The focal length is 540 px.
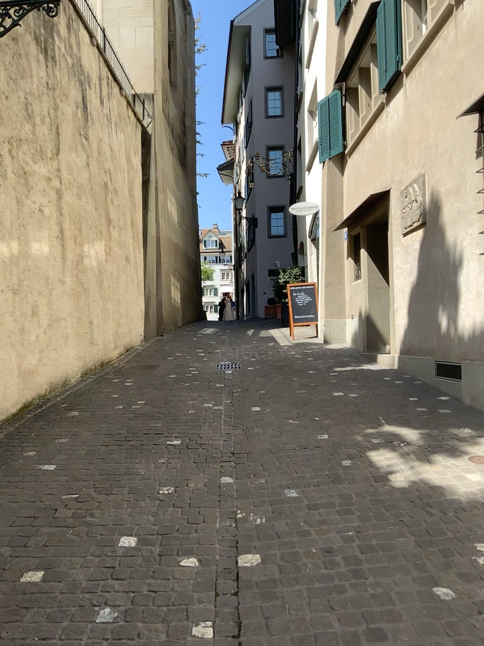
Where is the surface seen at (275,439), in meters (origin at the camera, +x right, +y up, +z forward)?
(0.27, -0.99, 4.53)

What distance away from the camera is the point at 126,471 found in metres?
3.84

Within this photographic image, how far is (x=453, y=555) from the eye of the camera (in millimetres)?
2670

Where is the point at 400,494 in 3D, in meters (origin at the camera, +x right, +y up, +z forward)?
(0.99, -1.09, 3.37)

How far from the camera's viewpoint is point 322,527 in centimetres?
300

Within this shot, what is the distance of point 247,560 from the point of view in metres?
2.70

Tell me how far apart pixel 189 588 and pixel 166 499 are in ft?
3.12

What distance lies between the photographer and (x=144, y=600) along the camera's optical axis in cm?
239

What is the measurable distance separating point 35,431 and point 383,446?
3.01 m

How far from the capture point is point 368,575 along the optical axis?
252 cm

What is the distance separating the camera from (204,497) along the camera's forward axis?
3436mm

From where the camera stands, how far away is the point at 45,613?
2.29 m

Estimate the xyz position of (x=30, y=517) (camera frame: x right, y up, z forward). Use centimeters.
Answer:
(-125, -115, 315)

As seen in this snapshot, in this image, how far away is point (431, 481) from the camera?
356 cm

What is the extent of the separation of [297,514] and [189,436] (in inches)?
65.9
